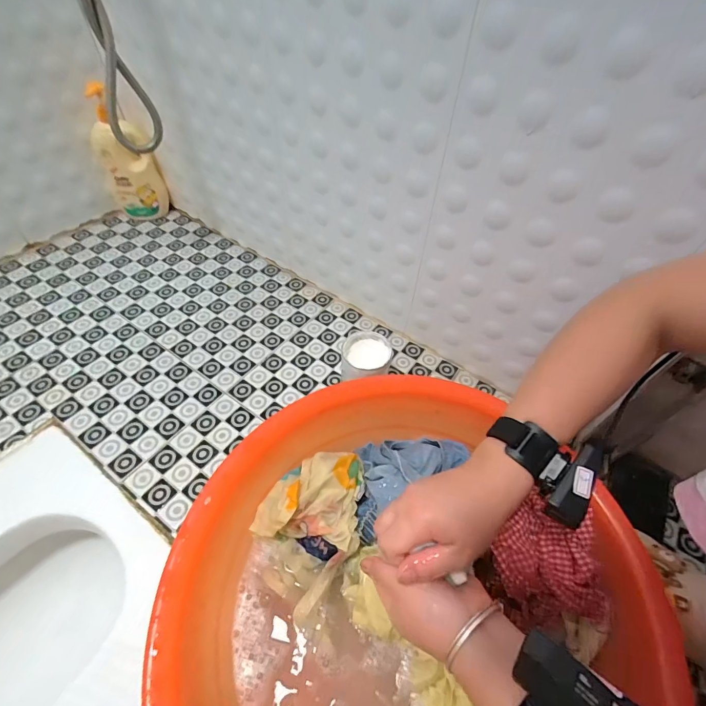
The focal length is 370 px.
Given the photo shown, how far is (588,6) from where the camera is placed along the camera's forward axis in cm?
28.6

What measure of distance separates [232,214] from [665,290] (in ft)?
2.507

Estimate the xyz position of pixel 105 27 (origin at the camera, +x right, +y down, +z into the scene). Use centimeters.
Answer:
(-34.0, -45.0, 53.8)

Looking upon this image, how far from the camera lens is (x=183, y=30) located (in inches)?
22.98

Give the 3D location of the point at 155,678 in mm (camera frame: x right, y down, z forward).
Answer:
(-154, 256, 303)

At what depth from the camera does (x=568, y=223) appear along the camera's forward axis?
1.340 ft

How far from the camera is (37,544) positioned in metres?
0.536

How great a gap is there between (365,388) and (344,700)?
1.058ft

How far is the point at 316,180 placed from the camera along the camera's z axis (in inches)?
23.85

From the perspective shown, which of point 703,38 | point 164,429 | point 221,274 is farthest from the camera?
point 221,274

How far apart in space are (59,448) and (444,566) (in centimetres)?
57.3

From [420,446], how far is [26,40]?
90.1cm

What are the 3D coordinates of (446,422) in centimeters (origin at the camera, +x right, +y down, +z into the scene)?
(13.2, 9.7, 51.2)

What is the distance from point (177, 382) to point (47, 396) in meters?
0.191

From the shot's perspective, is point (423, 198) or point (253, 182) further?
point (253, 182)

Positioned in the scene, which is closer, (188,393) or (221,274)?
(188,393)

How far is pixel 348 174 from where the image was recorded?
1.833 feet

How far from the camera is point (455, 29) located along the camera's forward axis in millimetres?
359

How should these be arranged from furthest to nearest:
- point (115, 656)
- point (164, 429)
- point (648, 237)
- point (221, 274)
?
1. point (221, 274)
2. point (164, 429)
3. point (115, 656)
4. point (648, 237)

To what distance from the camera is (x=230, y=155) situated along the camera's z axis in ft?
2.267

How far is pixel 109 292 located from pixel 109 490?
1.348 feet

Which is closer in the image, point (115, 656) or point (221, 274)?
point (115, 656)

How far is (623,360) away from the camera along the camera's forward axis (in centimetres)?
28.6
